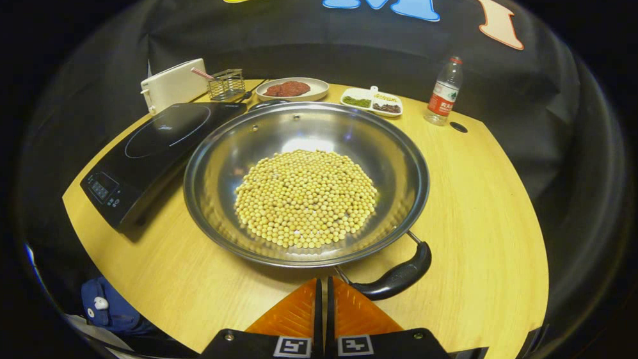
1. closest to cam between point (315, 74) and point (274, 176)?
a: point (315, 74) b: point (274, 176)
b
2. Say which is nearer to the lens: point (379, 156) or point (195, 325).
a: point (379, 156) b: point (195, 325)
b
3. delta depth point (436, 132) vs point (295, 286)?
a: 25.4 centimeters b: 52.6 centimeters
a
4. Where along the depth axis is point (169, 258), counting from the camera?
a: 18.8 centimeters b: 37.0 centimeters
a
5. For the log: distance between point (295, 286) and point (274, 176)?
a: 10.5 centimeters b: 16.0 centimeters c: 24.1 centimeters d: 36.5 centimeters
b
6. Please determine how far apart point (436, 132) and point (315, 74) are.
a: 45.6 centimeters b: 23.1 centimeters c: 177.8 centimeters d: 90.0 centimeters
a
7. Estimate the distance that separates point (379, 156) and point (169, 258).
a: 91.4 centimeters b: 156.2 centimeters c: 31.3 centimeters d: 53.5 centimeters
c
